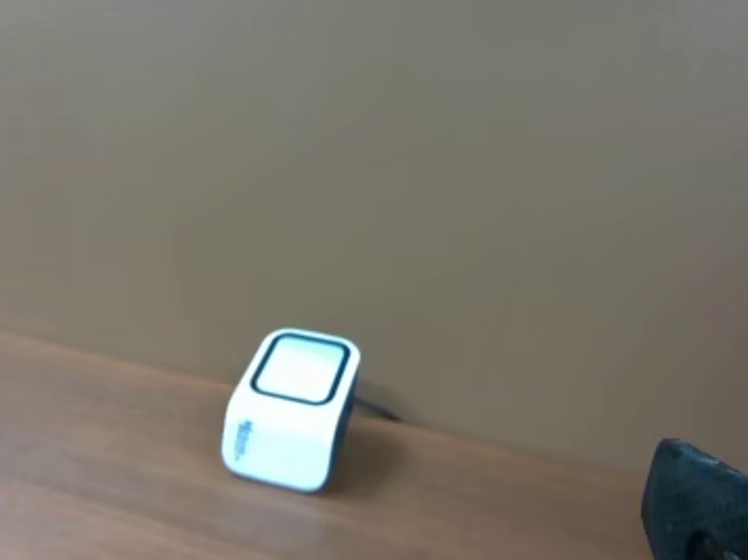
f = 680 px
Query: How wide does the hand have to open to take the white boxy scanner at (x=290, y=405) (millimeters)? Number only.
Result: 94
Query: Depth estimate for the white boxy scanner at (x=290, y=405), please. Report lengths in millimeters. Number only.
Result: 534
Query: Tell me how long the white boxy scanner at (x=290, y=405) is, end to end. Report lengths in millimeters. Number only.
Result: 133
